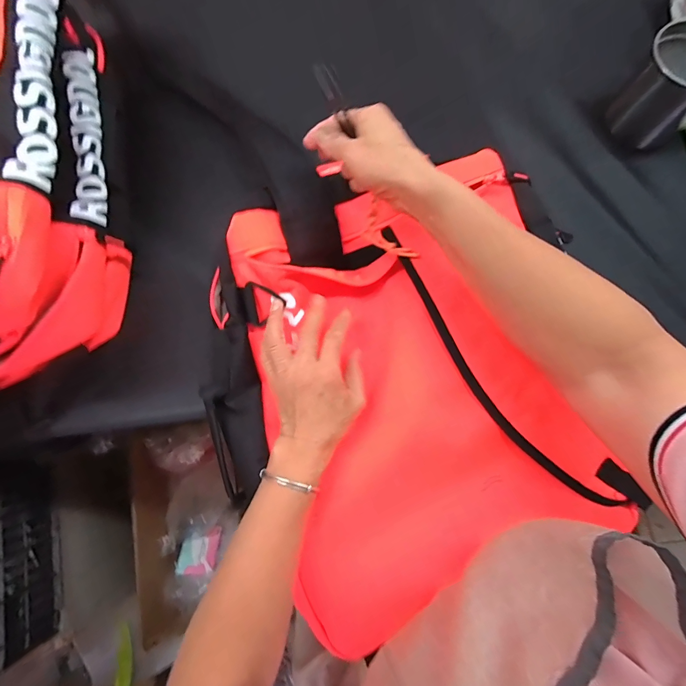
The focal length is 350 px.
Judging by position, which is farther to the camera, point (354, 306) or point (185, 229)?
point (185, 229)

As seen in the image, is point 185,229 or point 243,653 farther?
point 185,229

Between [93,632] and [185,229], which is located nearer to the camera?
[185,229]

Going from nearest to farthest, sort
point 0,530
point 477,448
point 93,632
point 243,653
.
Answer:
point 243,653 < point 477,448 < point 0,530 < point 93,632

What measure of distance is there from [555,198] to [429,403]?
0.335 m

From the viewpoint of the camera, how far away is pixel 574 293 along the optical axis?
27.0 cm

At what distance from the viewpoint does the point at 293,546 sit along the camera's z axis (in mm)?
322

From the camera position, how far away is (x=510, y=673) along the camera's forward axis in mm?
196

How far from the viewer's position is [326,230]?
413 millimetres

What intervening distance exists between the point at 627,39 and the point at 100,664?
180.9 centimetres

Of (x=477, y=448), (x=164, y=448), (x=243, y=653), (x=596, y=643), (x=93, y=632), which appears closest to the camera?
(x=596, y=643)

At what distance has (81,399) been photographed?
39.1 cm

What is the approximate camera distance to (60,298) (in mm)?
350

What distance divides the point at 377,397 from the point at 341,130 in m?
0.273

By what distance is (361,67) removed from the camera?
2.031ft

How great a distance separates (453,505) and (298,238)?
330 mm

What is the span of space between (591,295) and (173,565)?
1009 mm

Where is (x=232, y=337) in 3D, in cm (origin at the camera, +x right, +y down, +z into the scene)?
(-11.5, -0.6, 36.5)

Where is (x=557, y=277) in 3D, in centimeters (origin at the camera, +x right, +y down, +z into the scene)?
(16.9, -5.1, 27.4)

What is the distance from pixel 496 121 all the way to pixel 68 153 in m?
0.539

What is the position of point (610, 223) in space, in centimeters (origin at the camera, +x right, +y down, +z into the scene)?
(34.3, -15.3, 44.5)

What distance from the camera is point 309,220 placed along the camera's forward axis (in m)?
0.393

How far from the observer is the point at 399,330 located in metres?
0.387
